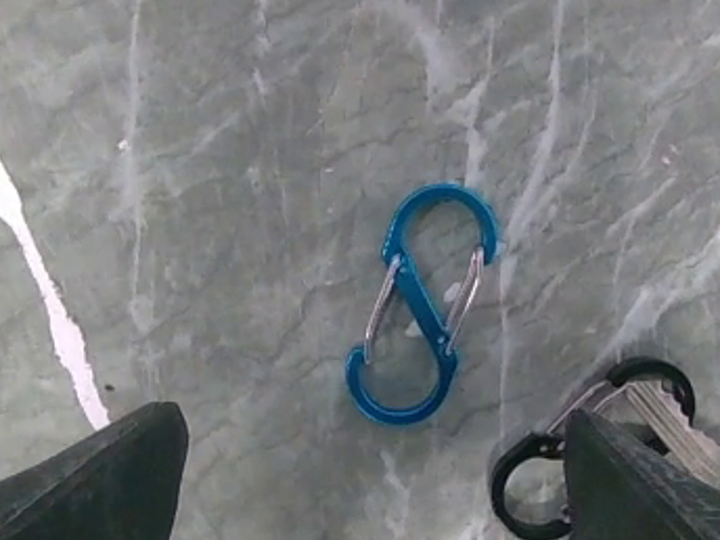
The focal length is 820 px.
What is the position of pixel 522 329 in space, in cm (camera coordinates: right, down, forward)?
(3.5, 1.3, 17.5)

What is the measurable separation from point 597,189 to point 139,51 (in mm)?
98

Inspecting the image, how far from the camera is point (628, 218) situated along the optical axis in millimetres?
174

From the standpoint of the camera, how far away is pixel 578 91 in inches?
6.74

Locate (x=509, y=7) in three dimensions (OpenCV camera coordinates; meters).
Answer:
(0.031, -0.053, 0.169)

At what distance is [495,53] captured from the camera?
170mm

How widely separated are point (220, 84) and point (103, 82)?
23mm

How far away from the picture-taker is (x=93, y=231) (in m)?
0.172

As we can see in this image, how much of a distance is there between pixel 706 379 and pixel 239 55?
12.2 cm

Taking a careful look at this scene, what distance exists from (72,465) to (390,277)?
79 millimetres

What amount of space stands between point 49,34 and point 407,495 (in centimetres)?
12.0

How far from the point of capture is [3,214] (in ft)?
0.561

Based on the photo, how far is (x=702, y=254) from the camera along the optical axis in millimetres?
175

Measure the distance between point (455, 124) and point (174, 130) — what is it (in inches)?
2.25

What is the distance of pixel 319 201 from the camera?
0.564 ft

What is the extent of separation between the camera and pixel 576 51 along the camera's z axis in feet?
0.559

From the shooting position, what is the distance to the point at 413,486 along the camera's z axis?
0.178 meters

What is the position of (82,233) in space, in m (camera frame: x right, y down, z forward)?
(-0.056, -0.007, 0.172)
